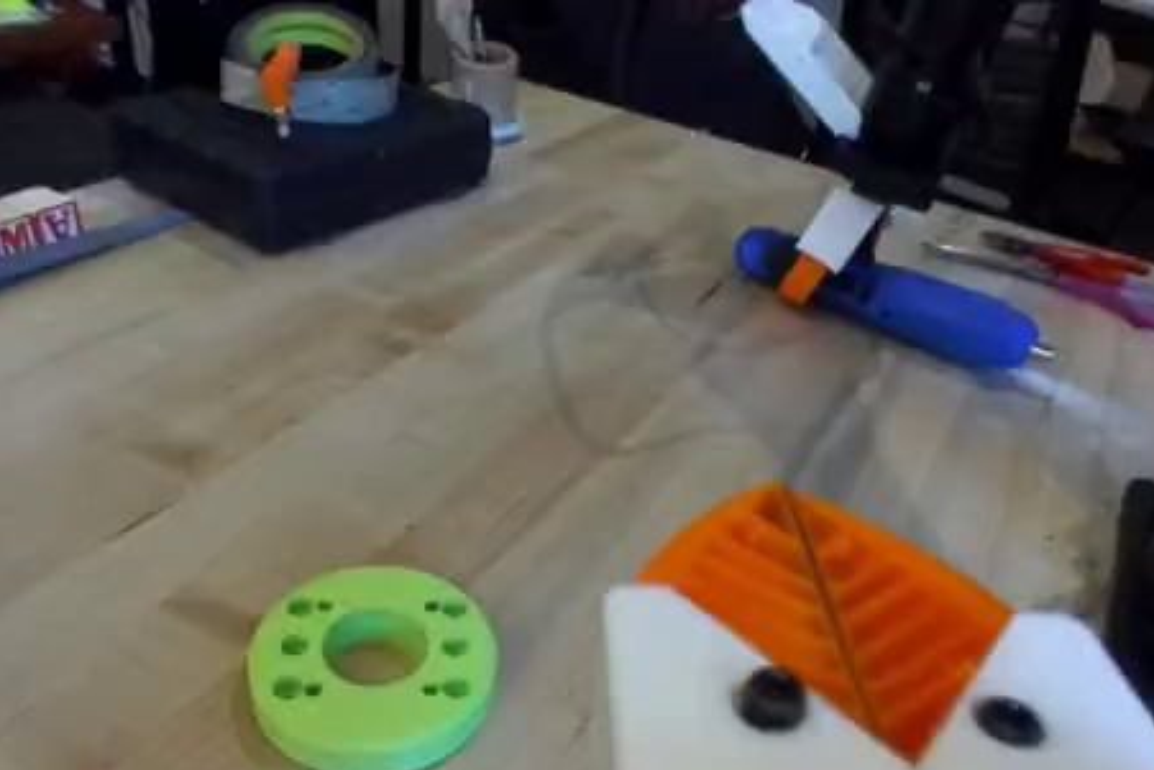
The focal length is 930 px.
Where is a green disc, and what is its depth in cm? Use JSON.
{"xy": [372, 666], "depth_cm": 35.2}
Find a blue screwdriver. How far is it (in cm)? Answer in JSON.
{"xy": [935, 315], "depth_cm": 61.4}
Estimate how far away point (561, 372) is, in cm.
54.8
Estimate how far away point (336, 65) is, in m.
0.69
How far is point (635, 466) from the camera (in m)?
0.48
